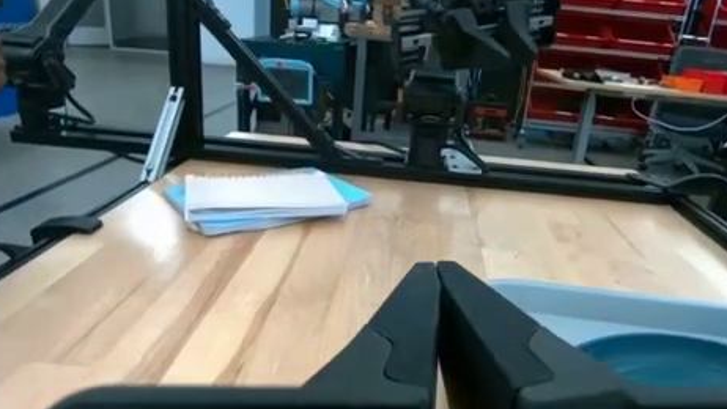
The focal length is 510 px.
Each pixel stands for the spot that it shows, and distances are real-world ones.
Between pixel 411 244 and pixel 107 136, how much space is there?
1.746 feet

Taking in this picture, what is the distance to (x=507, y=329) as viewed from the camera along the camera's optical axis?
0.235 feet

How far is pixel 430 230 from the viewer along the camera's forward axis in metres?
0.584

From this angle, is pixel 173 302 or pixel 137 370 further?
pixel 173 302

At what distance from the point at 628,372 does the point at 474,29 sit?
0.321 m

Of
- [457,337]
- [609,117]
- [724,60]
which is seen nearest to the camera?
[457,337]

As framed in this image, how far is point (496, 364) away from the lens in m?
0.063

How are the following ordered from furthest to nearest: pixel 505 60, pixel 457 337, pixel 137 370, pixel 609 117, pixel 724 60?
pixel 609 117
pixel 724 60
pixel 505 60
pixel 137 370
pixel 457 337

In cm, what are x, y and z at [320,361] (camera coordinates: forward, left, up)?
(36.1, 3.0, -11.0)

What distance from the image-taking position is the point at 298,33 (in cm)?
277.8

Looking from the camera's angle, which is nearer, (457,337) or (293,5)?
(457,337)

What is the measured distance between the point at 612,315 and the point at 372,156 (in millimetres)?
462

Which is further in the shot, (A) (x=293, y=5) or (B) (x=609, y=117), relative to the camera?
(B) (x=609, y=117)

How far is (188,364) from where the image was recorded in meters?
0.348

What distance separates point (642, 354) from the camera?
1.113 ft

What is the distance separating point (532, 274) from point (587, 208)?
24.0cm

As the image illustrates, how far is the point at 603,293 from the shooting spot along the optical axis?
16.37 inches

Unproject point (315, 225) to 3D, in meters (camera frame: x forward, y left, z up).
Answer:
(0.577, 0.053, -0.024)

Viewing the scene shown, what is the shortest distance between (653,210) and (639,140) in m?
3.473

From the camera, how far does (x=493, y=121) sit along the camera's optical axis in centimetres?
375.4

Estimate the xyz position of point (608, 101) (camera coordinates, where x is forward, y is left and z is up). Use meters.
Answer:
(3.568, -1.771, 0.745)

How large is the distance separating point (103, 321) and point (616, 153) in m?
4.007

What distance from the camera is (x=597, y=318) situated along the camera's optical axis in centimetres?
42.0
